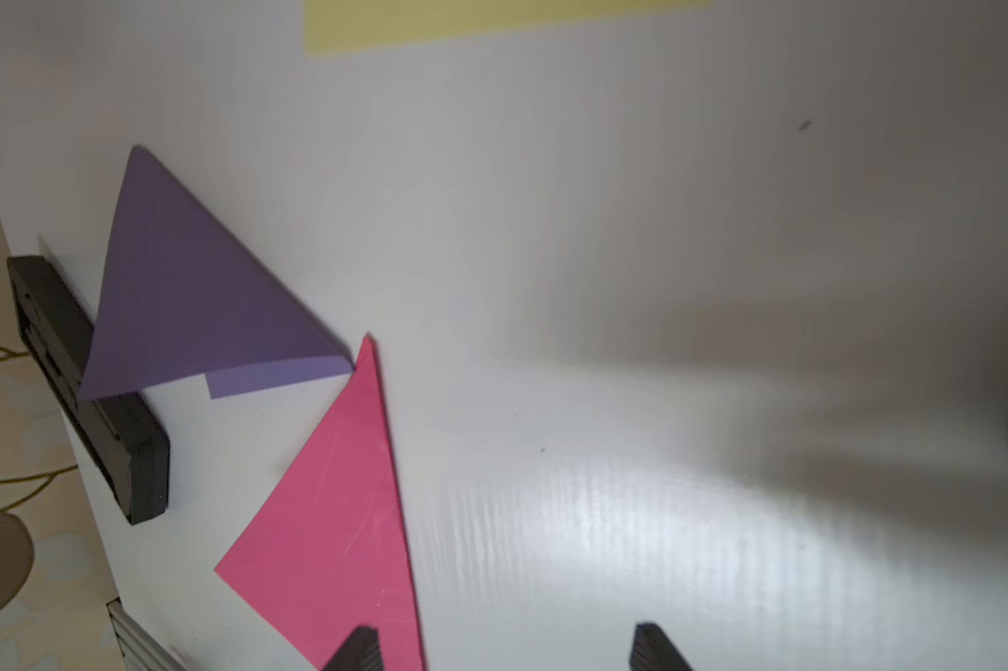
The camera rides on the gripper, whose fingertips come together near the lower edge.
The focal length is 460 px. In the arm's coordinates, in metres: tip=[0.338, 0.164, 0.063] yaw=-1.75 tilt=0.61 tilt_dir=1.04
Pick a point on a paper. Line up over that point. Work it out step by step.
Paper: at (351, 22)
Where the gripper would land: (602, 531)
Offset right in the image ≈ -0.091 m
Offset up in the image ≈ 0.143 m
Image right, in the arm's axes = (cos(yaw), sin(yaw)) = (cos(-1.75), sin(-1.75)) = (-0.178, -0.984)
Image up, in the arm's axes = (-sin(yaw), cos(yaw)) = (0.984, -0.178)
Move = offset right × image right + offset up × image up = -0.091 × (-0.178, -0.984) + 0.143 × (0.984, -0.178) = (0.157, 0.064) m
Goal = tip + move = (0.338, 0.164) + (0.157, 0.064) = (0.495, 0.228) m
Length of the move = √(0.157² + 0.064²) = 0.170 m
Already lined up (within 0.02 m)? 0.170 ≥ 0.02, so no
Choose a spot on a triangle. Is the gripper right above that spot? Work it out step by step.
Triangle: at (315, 565)
Where the gripper would land: (602, 531)
Offset right in the image ≈ -0.156 m
Offset up in the image ≈ -0.072 m
Image right, in the arm's axes = (cos(yaw), sin(yaw)) = (cos(-1.75), sin(-1.75)) = (-0.178, -0.984)
Image up, in the arm's axes = (-sin(yaw), cos(yaw)) = (0.984, -0.178)
Move = offset right × image right + offset up × image up = -0.156 × (-0.178, -0.984) + (-0.072) × (0.984, -0.178) = (-0.043, 0.166) m
Goal = tip + move = (0.338, 0.164) + (-0.043, 0.166) = (0.295, 0.330) m
Length of the move = √((-0.043)² + 0.166²) = 0.171 m
Lined up (within 0.02 m)? 0.171 ≥ 0.02, so no
